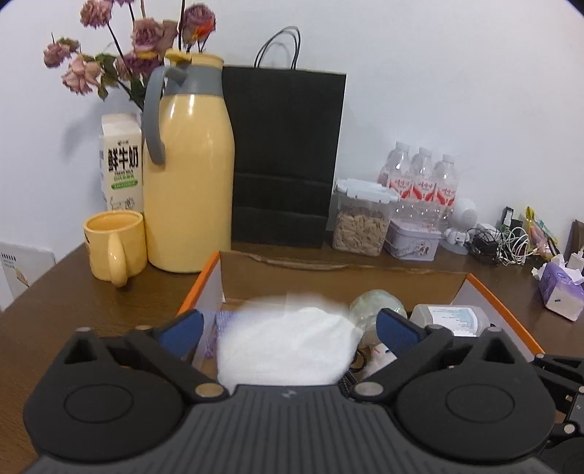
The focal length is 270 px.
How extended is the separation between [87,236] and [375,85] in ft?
1.981

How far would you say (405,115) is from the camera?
20.71 inches

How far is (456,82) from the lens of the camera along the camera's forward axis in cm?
48.5

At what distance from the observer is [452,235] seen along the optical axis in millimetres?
597

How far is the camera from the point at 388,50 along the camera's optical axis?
0.465 m

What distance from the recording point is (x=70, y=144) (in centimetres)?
51.4

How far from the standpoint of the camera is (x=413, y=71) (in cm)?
48.2

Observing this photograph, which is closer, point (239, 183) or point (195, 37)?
point (195, 37)

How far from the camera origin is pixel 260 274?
1.002 feet

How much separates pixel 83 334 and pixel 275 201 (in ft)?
1.405

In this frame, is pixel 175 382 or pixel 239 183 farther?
pixel 239 183

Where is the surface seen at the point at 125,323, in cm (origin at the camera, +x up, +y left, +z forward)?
(-9.0, 18.4, 25.6)

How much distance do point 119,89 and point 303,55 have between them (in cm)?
43.3

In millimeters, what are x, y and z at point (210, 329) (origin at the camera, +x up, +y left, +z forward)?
(-85, 79, 252)

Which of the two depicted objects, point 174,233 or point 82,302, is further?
point 174,233

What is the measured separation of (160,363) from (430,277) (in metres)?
0.320

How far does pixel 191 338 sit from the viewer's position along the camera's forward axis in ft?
0.394
